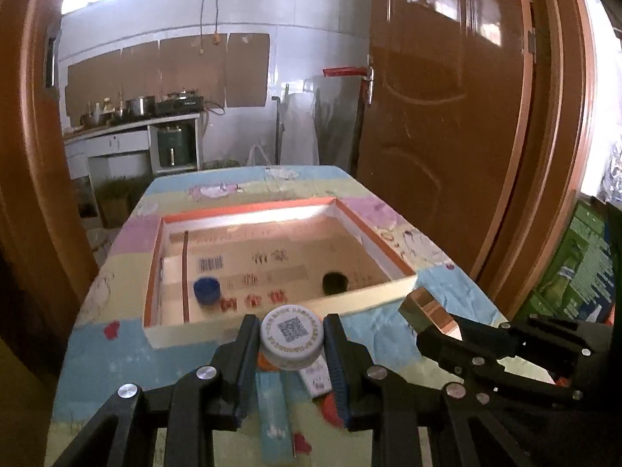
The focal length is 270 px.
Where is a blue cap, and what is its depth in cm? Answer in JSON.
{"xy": [206, 291], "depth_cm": 27.4}
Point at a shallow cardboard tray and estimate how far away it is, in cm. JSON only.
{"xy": [175, 332], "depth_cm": 21.6}
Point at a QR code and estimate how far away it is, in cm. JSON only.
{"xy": [291, 335], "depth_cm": 11.4}
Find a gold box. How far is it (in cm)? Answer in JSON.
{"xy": [425, 310], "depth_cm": 14.9}
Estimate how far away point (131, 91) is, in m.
1.55
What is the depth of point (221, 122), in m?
1.89
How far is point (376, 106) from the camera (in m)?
0.99
